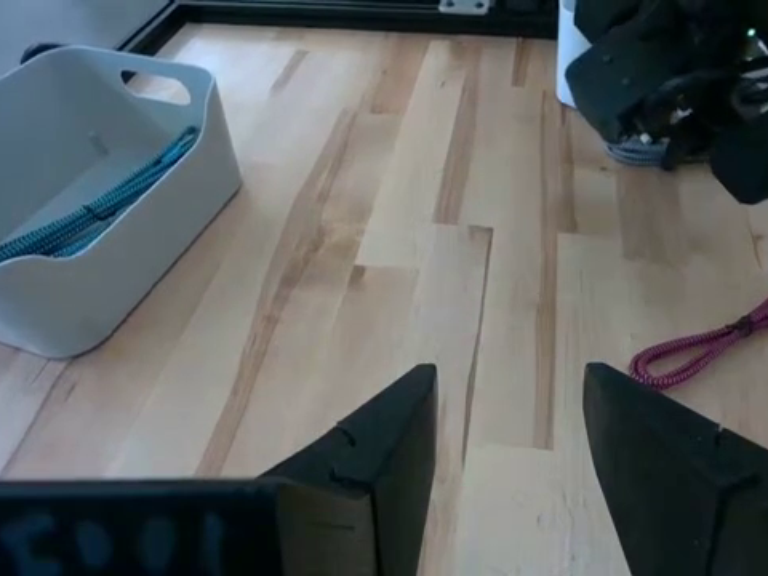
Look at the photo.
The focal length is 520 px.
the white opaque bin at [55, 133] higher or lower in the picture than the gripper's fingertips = higher
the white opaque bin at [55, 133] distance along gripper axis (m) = 0.291
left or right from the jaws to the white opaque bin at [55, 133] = left
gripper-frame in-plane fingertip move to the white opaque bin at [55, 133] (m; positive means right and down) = [-0.308, -0.037]
